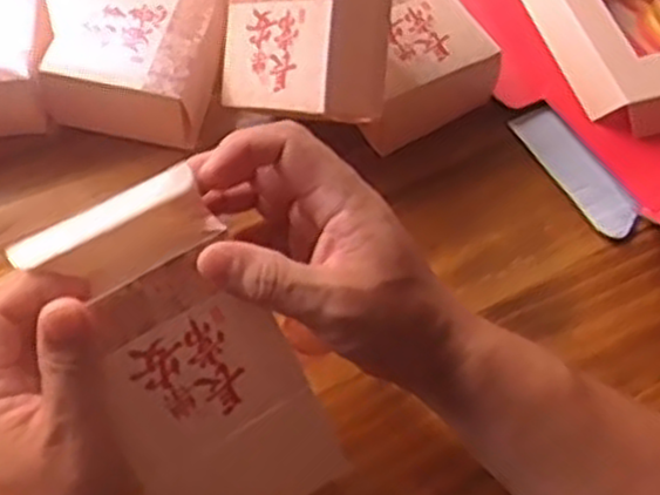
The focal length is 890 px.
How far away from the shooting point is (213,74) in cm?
52.7

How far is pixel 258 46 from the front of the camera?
19.80 inches

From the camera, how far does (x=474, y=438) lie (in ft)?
1.36

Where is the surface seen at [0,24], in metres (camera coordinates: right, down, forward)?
(-0.200, -0.136, 0.528)

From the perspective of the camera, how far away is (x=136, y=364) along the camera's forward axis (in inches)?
14.96

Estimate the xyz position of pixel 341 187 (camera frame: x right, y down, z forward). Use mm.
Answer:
(5, -27, 391)

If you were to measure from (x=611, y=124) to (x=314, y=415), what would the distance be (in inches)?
11.14

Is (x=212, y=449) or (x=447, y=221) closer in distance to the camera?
(x=212, y=449)

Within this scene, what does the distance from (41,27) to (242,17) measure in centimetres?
12.4

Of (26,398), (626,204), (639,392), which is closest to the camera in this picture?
(26,398)

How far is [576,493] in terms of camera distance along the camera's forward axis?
396mm

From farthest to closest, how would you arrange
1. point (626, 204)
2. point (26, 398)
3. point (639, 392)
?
1. point (626, 204)
2. point (639, 392)
3. point (26, 398)

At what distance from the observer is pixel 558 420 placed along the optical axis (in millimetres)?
393

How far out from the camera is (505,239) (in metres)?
0.53

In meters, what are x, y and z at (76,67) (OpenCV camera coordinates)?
(-0.147, -0.105, 0.508)

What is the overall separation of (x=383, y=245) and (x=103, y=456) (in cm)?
14.3

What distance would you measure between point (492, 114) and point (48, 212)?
0.925 ft

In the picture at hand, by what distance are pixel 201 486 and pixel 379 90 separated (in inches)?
9.12

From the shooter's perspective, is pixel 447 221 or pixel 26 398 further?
pixel 447 221

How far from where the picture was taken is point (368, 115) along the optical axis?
0.50 m

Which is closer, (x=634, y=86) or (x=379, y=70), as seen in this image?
(x=379, y=70)

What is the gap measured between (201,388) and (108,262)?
7.1cm

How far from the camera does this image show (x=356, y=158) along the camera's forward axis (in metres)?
0.56
